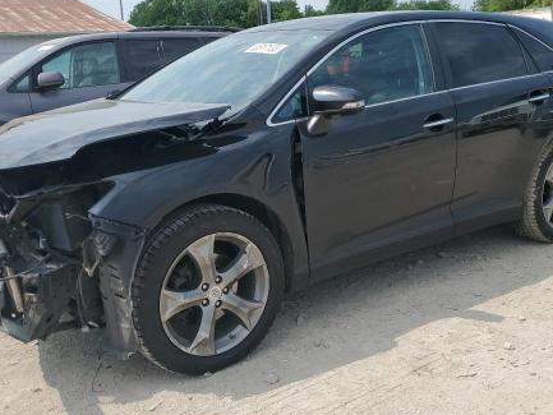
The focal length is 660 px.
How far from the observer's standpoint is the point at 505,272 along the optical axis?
4.45 m

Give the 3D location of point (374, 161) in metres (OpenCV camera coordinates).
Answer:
(0.56, -0.26, 3.78)

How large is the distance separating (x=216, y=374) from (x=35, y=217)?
1162 mm

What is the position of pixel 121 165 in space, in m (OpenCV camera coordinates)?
(-0.72, -0.20, 3.10)

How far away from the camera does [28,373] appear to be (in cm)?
343

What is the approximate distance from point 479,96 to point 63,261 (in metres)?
2.81

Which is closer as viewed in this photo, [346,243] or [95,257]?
[95,257]

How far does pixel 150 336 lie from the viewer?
3.05m

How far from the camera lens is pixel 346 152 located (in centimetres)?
366

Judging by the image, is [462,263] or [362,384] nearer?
[362,384]

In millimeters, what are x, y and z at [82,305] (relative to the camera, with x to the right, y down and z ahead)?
(-887, 449, 3067)

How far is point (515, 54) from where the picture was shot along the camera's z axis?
471cm

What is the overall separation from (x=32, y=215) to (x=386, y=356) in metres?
1.88

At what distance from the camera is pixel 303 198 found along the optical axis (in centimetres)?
353

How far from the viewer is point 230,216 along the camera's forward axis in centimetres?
323

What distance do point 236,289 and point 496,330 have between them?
1.43 meters

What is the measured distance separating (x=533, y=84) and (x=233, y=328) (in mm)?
2826

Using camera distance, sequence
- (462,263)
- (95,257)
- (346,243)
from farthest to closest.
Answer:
1. (462,263)
2. (346,243)
3. (95,257)

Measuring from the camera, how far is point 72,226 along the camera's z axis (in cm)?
309

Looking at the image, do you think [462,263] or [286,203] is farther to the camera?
[462,263]

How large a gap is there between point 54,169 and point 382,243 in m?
1.89

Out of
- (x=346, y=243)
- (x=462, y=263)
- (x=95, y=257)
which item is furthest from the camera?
(x=462, y=263)

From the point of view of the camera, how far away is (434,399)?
2982 millimetres
